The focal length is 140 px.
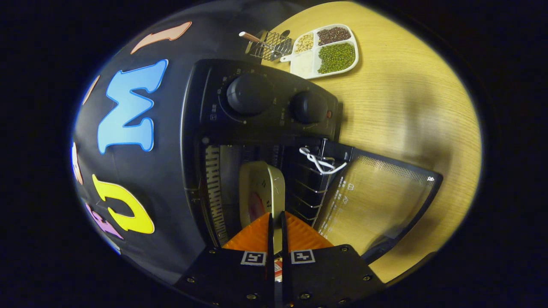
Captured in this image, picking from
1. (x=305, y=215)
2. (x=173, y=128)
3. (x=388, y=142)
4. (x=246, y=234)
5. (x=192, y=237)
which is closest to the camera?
(x=246, y=234)

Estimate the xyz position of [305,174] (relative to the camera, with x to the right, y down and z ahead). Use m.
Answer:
(0.036, 0.024, 0.165)

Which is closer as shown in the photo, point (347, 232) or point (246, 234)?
point (246, 234)

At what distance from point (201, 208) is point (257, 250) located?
0.219 ft

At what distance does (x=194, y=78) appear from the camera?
0.235ft

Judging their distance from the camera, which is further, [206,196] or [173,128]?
[173,128]

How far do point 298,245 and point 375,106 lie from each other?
0.622 ft

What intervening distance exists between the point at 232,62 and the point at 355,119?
0.543ft

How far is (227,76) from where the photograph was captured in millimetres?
83

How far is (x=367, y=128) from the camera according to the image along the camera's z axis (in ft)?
0.477

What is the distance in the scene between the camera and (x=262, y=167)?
6.20 inches

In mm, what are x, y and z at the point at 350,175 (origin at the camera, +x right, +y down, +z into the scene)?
(85, 23, 138)

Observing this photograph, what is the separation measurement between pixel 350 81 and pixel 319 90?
0.235 feet

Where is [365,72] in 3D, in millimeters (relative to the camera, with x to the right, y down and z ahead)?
(126, -134, 123)

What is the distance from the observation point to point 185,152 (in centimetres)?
8.8

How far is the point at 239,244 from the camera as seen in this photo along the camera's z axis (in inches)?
3.16

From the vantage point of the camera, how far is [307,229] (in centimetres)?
10.2

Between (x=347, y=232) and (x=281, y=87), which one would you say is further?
(x=347, y=232)

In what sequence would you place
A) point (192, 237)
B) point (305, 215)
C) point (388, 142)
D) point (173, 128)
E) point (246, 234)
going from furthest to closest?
point (192, 237) → point (173, 128) → point (305, 215) → point (388, 142) → point (246, 234)

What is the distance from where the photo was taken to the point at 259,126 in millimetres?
112

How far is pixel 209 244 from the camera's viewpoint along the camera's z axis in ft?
0.397

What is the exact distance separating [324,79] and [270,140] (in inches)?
6.78

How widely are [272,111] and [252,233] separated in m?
0.120
